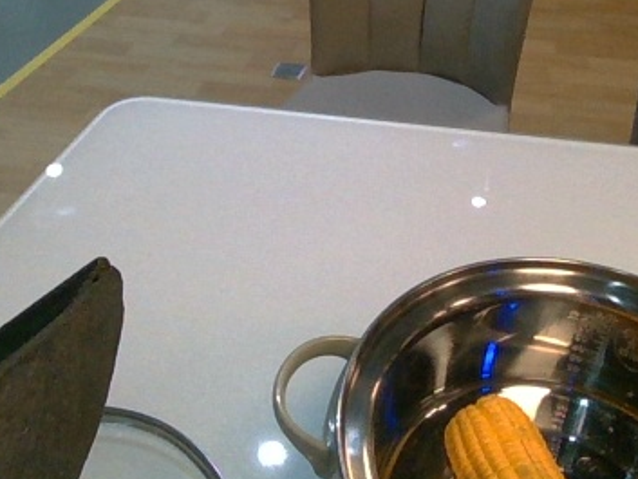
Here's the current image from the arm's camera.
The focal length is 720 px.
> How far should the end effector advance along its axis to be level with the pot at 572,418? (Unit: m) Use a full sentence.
The approach-axis offset between the TCP and the pot at 572,418 is 0.204 m.
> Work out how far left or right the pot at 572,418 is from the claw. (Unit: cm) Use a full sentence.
Lining my fingers up with the pot at 572,418 takes a sideways move of 12.0 cm right.
